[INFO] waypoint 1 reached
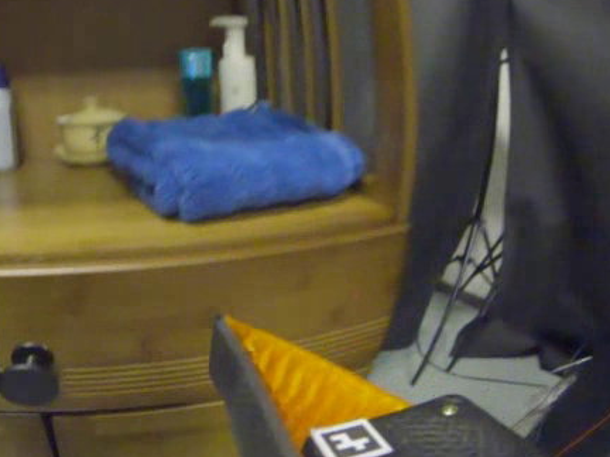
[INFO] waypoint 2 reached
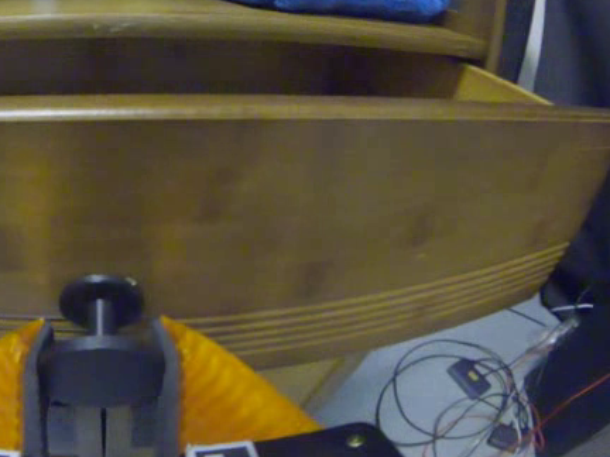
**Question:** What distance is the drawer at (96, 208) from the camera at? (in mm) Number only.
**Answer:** 121

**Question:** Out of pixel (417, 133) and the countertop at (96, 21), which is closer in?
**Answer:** pixel (417, 133)

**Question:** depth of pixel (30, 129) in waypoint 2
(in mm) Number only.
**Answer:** 100

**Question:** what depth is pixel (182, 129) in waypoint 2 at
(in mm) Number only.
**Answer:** 117

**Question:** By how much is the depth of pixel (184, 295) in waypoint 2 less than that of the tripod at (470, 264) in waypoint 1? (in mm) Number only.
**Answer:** 1096

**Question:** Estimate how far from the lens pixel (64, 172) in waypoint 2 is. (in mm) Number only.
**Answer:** 111

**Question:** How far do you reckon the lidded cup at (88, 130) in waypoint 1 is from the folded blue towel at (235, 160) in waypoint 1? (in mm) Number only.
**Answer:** 219

